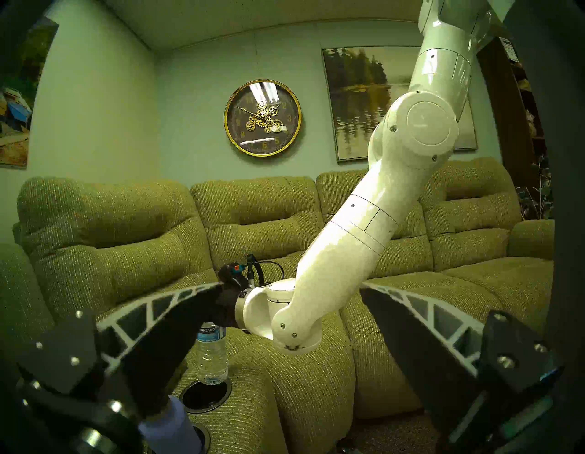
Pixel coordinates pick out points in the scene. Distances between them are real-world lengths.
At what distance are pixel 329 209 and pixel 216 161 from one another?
3.353ft

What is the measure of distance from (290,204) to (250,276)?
3.022 feet

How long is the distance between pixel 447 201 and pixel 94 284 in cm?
174.5

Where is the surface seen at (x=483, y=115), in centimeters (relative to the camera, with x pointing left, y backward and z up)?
(-163.4, -156.3, 93.2)

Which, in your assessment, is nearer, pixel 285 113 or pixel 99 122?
pixel 99 122

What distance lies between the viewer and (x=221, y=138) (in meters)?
1.731

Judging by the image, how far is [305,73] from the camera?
5.400ft

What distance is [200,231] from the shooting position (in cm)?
102.0

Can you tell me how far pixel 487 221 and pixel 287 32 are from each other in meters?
2.042

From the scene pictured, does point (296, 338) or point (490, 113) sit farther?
point (490, 113)

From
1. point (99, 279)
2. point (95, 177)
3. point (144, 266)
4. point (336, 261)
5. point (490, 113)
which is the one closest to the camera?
point (336, 261)

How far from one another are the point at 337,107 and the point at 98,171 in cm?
166.9

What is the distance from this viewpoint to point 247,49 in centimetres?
165.6

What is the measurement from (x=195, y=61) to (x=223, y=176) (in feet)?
3.419

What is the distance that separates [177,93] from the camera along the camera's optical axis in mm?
1716

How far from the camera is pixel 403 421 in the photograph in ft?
2.223

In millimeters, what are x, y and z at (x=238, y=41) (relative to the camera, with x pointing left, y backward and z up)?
(436, -1655, 1541)

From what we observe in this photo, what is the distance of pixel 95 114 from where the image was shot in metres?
1.081

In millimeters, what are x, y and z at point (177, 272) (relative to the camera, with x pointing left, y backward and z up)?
(459, -867, -188)

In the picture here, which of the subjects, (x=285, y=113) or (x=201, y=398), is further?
(x=285, y=113)

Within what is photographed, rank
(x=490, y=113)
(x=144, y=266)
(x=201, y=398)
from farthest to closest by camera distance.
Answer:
(x=490, y=113), (x=144, y=266), (x=201, y=398)

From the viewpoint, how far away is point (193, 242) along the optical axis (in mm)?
963

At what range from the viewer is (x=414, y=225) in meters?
1.246
